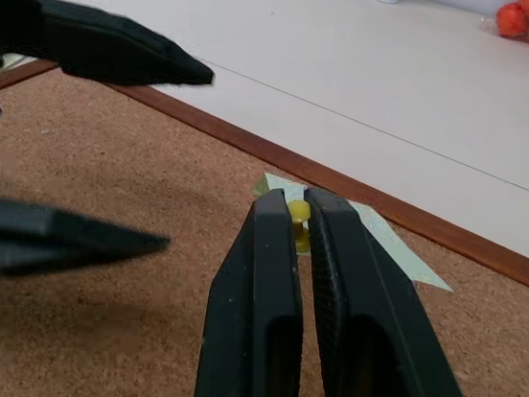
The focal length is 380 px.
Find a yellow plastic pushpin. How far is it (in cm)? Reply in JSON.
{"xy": [298, 207], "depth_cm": 9.4}
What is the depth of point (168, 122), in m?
0.25
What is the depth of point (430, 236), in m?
0.20
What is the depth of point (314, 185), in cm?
22.1
